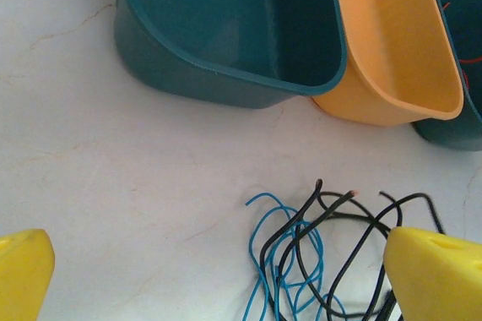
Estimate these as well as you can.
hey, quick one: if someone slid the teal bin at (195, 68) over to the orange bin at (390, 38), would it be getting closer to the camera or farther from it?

farther

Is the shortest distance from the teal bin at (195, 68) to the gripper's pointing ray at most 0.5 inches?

no

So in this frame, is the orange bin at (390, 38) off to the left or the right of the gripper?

right

